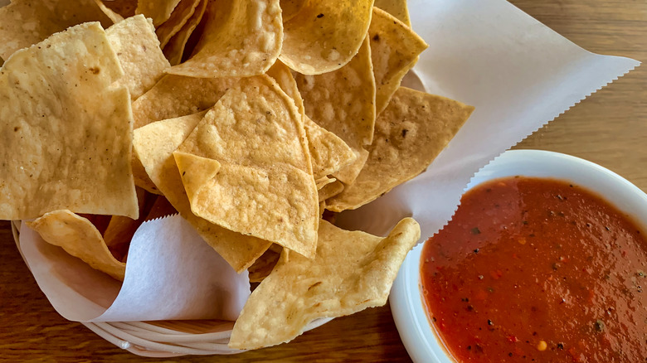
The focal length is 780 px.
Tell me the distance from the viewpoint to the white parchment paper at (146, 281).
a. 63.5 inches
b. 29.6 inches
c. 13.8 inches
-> c. 13.8 inches
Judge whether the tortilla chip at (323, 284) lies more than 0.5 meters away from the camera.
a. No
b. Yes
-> a. No
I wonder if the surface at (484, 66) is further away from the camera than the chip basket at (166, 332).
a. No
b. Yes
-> b. Yes
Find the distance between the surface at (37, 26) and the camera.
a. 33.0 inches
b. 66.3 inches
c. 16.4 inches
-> c. 16.4 inches
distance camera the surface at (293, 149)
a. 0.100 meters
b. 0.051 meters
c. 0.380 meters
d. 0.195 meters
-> c. 0.380 meters
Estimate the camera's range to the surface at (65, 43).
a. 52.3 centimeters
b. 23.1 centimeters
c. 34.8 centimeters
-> c. 34.8 centimeters
